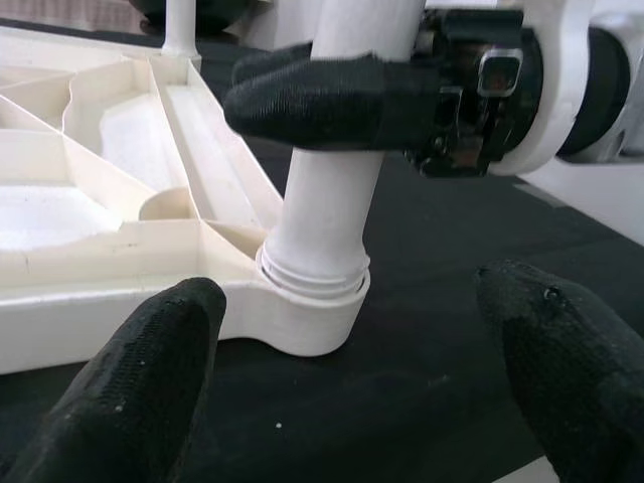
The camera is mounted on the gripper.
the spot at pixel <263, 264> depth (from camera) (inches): 6.6
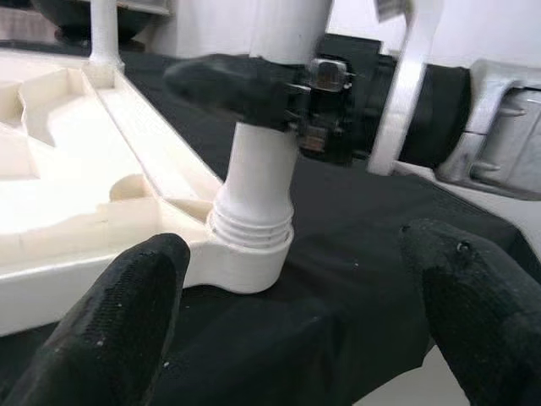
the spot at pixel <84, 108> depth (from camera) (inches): 13.9
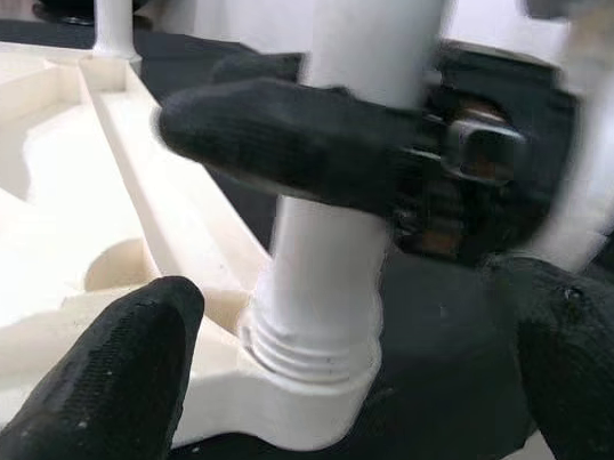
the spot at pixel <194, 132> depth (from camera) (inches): 3.7
